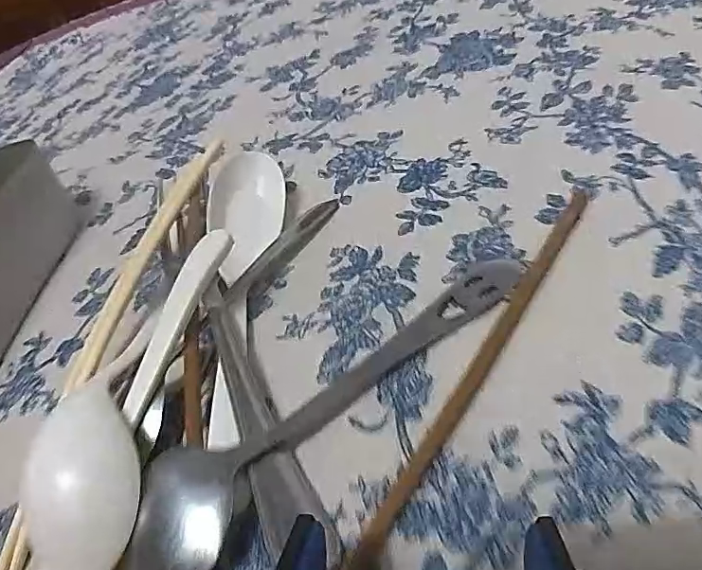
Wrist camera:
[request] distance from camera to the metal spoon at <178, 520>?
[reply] 14.9cm
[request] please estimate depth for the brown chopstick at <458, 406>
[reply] 16.3cm
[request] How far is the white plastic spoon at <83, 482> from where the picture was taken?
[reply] 15.2cm
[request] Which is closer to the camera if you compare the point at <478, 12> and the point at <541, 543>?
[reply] The point at <541, 543>
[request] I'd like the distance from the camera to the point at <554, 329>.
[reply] 17.4cm
